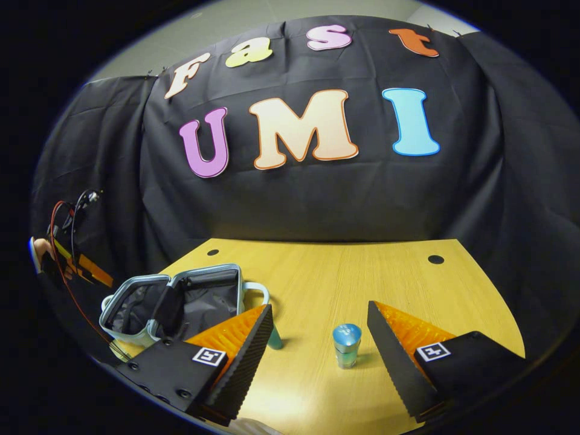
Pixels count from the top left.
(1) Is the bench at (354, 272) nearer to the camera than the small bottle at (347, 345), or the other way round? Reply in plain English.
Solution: Out of the small bottle at (347, 345) and the bench at (354, 272), closest to the camera is the small bottle.
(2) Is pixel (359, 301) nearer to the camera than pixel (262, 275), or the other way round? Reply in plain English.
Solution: Out of pixel (262, 275) and pixel (359, 301), closest to the camera is pixel (359, 301).
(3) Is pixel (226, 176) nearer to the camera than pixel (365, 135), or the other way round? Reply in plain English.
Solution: Out of pixel (365, 135) and pixel (226, 176), closest to the camera is pixel (365, 135).
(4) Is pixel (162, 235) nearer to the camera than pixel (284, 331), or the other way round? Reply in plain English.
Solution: Out of pixel (284, 331) and pixel (162, 235), closest to the camera is pixel (284, 331).
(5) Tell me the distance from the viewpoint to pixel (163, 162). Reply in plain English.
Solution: The camera's distance to pixel (163, 162) comes out to 801 millimeters.
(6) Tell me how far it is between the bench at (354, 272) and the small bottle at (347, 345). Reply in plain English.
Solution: The 3D distance between the bench at (354, 272) and the small bottle at (347, 345) comes to 358 millimeters.
